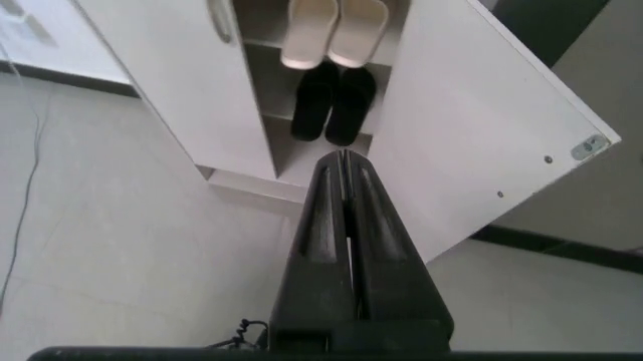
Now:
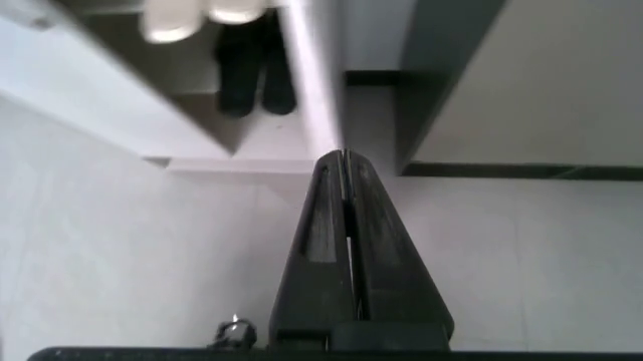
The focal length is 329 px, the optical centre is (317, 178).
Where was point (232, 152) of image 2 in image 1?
[278, 173]
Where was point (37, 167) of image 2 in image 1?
[90, 159]
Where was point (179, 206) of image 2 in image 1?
[211, 216]
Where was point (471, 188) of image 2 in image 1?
[474, 249]
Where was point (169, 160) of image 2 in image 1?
[213, 172]
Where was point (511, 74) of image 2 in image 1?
hidden
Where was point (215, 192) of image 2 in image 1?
[247, 210]
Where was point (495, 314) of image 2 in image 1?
out of view
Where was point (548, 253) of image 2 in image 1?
[538, 320]
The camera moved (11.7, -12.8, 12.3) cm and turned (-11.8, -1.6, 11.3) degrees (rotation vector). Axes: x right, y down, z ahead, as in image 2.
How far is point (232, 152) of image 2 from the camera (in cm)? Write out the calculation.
Same point in image 1: (278, 173)
Lens distortion: small
Without the rotation = (278, 173) rotated by (11.8, 1.6, -11.3) degrees = (280, 112)
Parallax in x = 280 − 232 = 48 px
Pixels from centre = 280 − 317 = -37 px
Depth = (focal length × move right − pixels from centre × move ahead) / parallax = (329 × 11.7 − (-37) × 12.3) / 48 = (3849.3 − (-455.1)) / 48 = 4304.4 / 48 = 89.7 cm
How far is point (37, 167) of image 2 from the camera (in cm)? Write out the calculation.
Same point in image 1: (90, 159)
Lens distortion: small
Without the rotation = (90, 159) rotated by (11.8, 1.6, -11.3) degrees = (93, 136)
Parallax in x = 93 − 37 = 56 px
Pixels from centre = 93 − 317 = -224 px
Depth = (focal length × move right − pixels from centre × move ahead) / parallax = (329 × 11.7 − (-224) × 12.3) / 56 = (3849.3 − (-2755.2)) / 56 = 6604.5 / 56 = 117.9 cm
